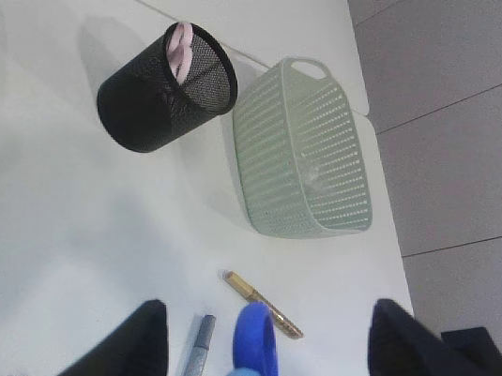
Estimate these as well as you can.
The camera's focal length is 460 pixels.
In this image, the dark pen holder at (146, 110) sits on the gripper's left.
